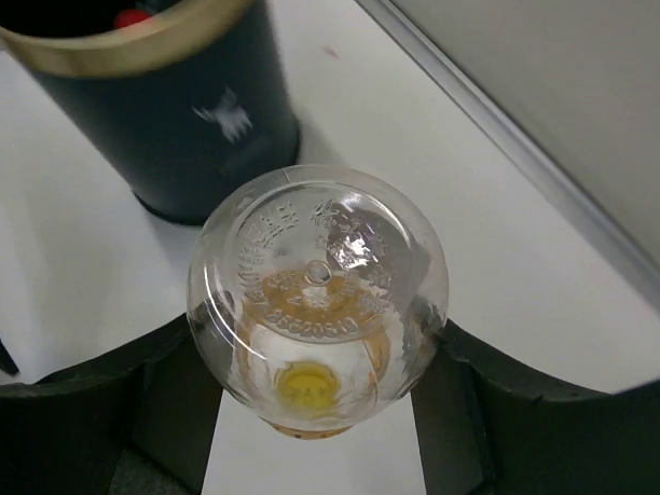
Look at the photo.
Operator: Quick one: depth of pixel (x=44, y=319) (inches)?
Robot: 18.9 inches
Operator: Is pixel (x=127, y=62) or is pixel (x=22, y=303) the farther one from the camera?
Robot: Pixel (x=22, y=303)
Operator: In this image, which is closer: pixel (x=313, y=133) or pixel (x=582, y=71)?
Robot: Pixel (x=582, y=71)
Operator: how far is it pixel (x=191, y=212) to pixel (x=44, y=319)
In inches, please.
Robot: 8.2 inches
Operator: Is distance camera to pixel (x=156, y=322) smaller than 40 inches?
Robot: Yes
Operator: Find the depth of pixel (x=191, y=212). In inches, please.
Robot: 18.9 inches
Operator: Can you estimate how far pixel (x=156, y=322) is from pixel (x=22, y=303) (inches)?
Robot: 6.5 inches
